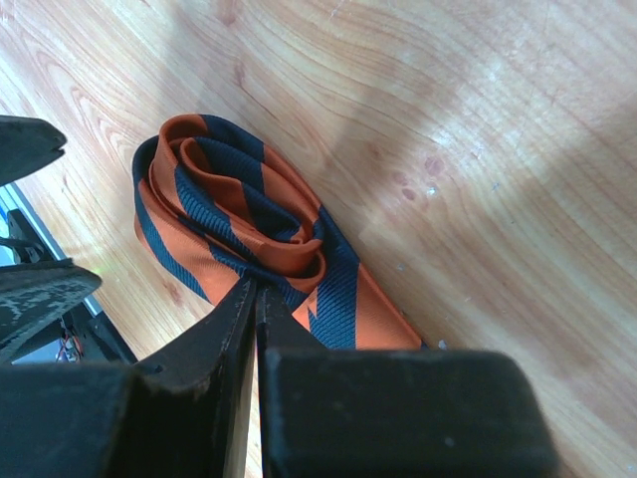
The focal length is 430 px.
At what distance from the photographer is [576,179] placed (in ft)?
0.34

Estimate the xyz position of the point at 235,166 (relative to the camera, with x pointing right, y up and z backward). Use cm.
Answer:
(-2.9, 2.5, -14.7)

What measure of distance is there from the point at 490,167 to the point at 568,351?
5.2 cm

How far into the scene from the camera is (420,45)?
0.11m

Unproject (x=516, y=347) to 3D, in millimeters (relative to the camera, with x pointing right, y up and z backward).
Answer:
(55, -31, -127)

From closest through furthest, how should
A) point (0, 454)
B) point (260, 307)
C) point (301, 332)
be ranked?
point (0, 454) < point (301, 332) < point (260, 307)

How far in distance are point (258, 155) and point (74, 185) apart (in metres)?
0.20

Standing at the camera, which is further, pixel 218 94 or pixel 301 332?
pixel 218 94

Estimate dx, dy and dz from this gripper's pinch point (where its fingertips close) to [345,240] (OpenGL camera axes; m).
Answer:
(0.031, 0.017, 0.000)

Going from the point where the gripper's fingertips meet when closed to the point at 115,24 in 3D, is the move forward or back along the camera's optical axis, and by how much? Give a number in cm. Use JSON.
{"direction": "forward", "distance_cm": 4.1}

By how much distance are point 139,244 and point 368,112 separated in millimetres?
181

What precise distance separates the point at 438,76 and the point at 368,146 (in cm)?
2.8

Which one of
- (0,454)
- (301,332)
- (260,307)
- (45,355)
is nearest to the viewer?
(0,454)

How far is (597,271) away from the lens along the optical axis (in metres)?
0.11

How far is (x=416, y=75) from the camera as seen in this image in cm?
11.6

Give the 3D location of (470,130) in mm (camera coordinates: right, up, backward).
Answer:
(38, 28, -113)

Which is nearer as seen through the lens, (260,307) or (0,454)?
(0,454)

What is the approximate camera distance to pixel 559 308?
116 mm

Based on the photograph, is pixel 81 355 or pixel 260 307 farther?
pixel 81 355

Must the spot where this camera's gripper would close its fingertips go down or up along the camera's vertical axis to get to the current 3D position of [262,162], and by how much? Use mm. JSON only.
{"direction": "up", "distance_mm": 44}

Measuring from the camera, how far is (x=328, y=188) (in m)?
0.15

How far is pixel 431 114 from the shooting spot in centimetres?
11.7

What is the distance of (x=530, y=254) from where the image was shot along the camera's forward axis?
0.377 ft

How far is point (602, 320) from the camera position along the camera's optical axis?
0.364 feet

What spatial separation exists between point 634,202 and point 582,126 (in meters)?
0.02

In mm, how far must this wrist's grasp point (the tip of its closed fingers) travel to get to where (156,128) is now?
103

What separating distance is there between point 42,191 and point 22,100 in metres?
0.08
